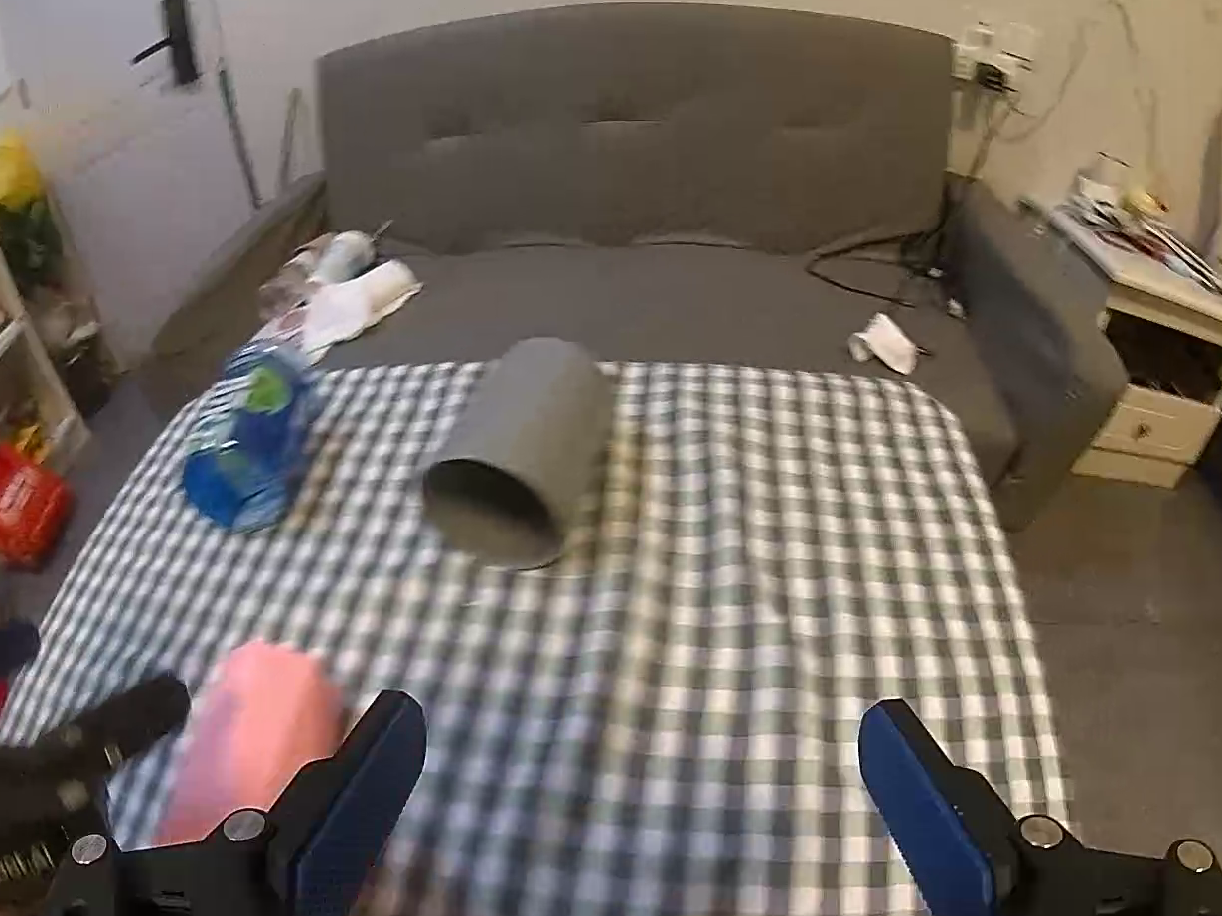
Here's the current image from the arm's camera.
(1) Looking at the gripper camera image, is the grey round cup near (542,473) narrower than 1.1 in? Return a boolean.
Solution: False
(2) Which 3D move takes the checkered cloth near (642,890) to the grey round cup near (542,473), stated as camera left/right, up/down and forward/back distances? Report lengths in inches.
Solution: 1.6 left, 5.9 up and 2.2 forward
